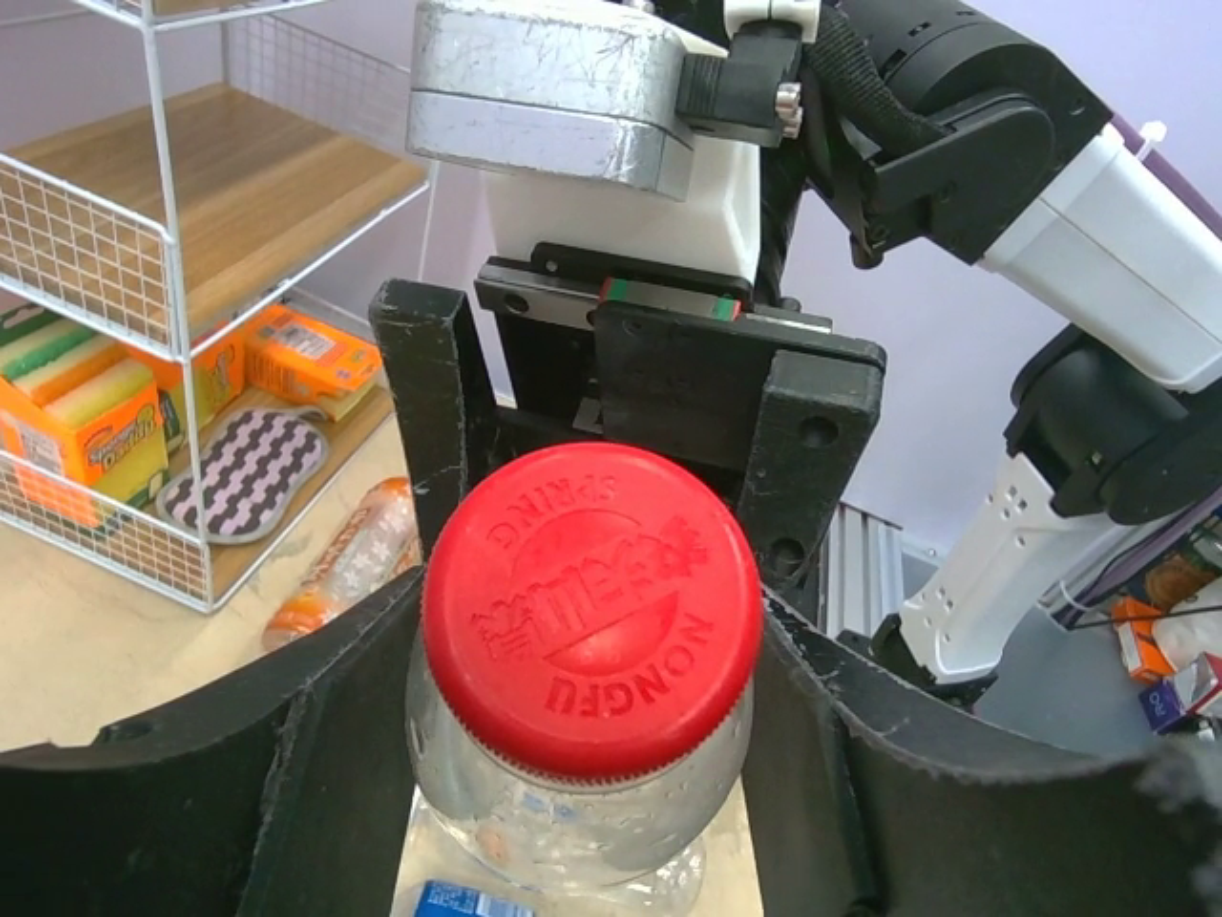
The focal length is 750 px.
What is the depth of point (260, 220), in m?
0.493
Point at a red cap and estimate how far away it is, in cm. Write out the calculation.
Location: (592, 612)
Endpoints: (422, 611), (760, 611)
Span in pixels = 760 - 422 = 338 px
Real span ~ 3.3 cm
Depth = focal length * real span / span in pixels = 750 * 3.3 / 338 = 7.3 cm
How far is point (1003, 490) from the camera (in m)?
0.451
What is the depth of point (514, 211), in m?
0.160
